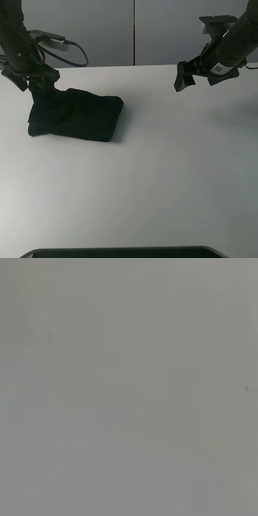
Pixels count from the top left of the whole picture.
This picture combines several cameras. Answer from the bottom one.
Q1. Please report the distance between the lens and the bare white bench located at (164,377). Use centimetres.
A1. 22.5 centimetres

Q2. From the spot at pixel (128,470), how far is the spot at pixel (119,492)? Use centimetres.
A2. 1.0 centimetres

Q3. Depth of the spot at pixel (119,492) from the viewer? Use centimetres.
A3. 22.3 centimetres

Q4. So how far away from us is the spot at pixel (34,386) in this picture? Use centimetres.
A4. 23.5 centimetres

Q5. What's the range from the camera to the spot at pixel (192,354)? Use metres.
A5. 0.224 metres

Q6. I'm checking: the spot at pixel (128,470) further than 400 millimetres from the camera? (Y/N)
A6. N

